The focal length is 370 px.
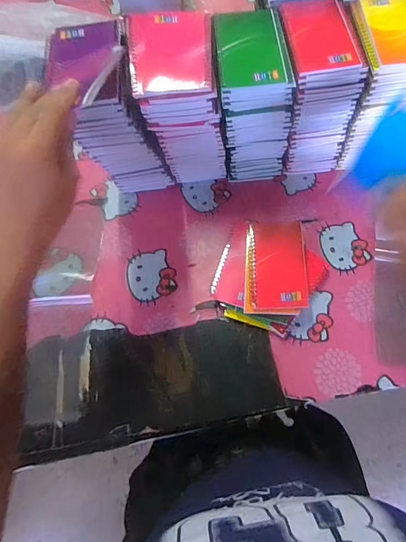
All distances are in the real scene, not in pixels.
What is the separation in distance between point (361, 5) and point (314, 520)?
560mm

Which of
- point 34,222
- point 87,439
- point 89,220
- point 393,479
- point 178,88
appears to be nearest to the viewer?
point 34,222

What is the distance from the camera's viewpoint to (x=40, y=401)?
0.606 metres

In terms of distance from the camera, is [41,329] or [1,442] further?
[41,329]

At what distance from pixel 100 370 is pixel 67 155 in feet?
1.166

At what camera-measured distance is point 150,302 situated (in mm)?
613

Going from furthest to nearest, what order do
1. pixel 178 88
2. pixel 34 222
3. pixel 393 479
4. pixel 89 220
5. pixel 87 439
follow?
pixel 393 479, pixel 89 220, pixel 87 439, pixel 178 88, pixel 34 222

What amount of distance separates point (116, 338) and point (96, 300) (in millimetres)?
68

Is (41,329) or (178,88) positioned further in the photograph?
(41,329)

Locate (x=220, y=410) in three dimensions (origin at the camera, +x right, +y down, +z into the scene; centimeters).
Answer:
(3.2, 18.6, 57.5)

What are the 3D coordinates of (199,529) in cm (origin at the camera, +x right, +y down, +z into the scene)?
(0.3, 16.6, 29.1)

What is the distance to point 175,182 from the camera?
643 millimetres

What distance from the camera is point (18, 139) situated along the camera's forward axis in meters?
0.315

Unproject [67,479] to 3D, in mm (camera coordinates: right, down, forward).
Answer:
(-415, 641, 1454)

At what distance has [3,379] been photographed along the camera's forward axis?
1.202ft

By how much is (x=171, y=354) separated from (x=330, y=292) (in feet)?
0.852

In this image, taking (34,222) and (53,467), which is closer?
(34,222)

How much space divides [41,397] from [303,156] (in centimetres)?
53.0

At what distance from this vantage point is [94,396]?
597mm

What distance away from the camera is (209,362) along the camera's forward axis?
583 mm

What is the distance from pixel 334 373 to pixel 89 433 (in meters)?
0.347

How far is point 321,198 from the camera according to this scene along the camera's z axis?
2.010ft

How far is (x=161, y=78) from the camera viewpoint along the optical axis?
408 millimetres
